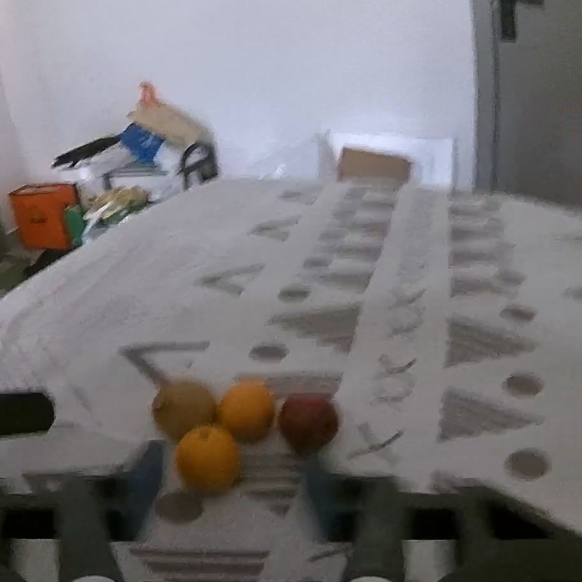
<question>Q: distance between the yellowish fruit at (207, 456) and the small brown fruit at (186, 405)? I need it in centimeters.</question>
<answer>About 2.9cm</answer>
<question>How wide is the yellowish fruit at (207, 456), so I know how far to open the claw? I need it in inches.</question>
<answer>About 0.9in</answer>
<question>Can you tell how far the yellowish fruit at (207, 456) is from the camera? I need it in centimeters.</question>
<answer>About 16.7cm</answer>
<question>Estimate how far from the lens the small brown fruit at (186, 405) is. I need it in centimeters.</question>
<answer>About 18.9cm</answer>
